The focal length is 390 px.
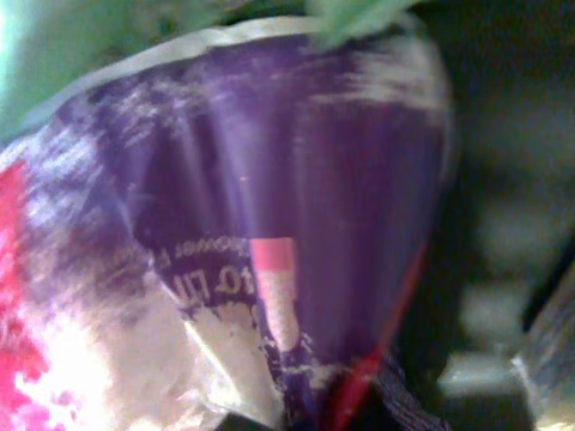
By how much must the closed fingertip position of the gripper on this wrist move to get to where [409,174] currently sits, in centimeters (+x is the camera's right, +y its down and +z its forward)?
(2.5, -4.4, 0.2)

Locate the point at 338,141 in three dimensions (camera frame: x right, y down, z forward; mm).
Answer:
(13, -18, 95)

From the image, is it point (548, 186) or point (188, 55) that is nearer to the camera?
point (548, 186)

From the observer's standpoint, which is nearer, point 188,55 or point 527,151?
point 527,151

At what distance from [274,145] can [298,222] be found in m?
0.02

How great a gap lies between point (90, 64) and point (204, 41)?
43 millimetres

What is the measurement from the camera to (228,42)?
105 millimetres

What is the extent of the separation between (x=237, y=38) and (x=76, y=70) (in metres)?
0.06

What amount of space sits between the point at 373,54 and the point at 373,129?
19 mm

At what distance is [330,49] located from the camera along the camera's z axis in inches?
3.84

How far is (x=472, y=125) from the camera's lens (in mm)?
92

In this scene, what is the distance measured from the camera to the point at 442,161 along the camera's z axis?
97 mm

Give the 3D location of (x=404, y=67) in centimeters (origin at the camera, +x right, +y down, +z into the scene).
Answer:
(2.9, -3.6, 9.4)

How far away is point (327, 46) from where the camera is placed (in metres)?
0.10

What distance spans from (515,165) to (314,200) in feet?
0.16

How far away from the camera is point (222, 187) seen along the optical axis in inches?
3.86

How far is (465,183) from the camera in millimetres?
98

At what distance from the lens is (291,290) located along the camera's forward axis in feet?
0.30

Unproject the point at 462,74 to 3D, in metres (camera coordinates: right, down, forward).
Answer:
(0.041, -0.033, 0.088)

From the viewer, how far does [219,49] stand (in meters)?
0.11

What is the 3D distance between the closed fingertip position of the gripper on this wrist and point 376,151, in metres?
0.05

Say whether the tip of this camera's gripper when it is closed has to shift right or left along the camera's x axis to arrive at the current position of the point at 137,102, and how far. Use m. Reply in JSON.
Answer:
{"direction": "left", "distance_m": 0.047}

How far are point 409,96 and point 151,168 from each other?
0.224ft
